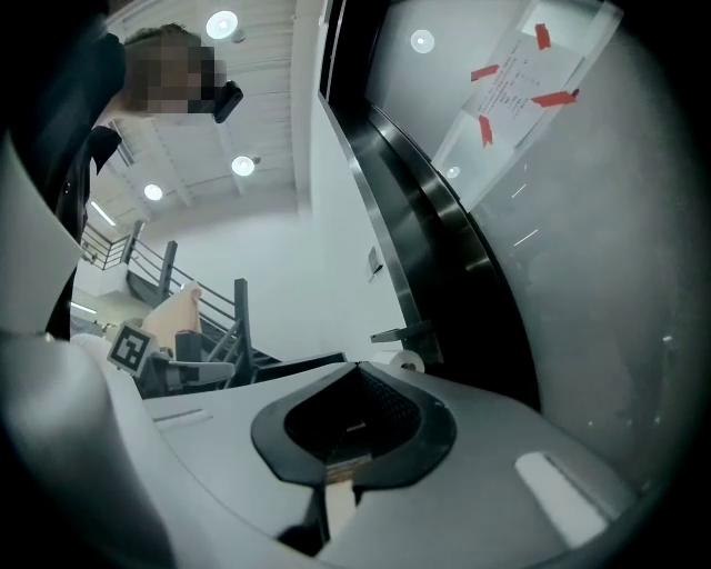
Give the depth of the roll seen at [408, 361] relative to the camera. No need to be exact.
approx. 1 foot

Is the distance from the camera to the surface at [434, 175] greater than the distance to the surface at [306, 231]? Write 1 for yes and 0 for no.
0

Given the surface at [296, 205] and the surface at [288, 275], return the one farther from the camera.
the surface at [296, 205]

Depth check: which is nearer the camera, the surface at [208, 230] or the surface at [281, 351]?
the surface at [281, 351]

